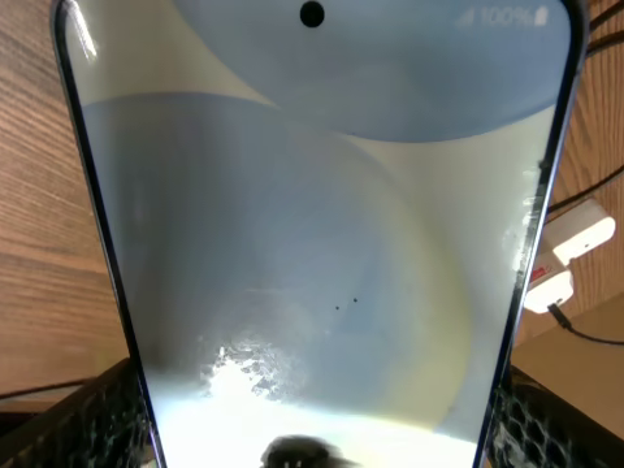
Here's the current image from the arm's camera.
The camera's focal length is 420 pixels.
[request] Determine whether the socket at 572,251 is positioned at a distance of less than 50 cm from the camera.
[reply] yes
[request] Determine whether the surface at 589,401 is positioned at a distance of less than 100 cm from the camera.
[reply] yes
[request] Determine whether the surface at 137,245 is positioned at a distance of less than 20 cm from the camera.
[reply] yes
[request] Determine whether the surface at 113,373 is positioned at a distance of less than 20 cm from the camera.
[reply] yes
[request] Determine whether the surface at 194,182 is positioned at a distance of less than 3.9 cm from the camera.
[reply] no
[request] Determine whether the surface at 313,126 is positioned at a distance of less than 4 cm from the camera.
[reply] no
